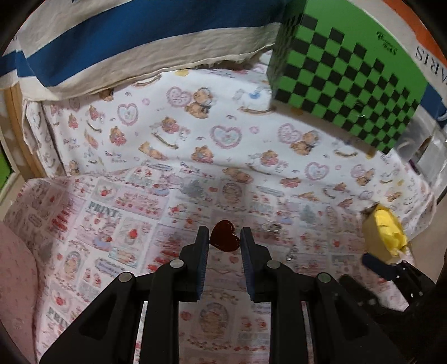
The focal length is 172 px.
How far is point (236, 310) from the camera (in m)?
0.14
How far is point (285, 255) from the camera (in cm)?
18.6
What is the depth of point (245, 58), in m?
0.17
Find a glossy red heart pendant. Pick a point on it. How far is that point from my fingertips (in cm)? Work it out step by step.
Where the fingertips would meet: at (221, 231), depth ≈ 13.1 cm
Glossy red heart pendant: at (225, 236), depth ≈ 12.4 cm
Forward = object depth - fingertip depth = 12.4 - 13.1 = -0.7 cm
Right of the fingertips ≈ 0.2 cm
Down from the fingertips ≈ 0.2 cm
Total distance = √(forward² + right² + down²) = √((-0.7)² + 0.2² + 0.2²) = 0.8 cm
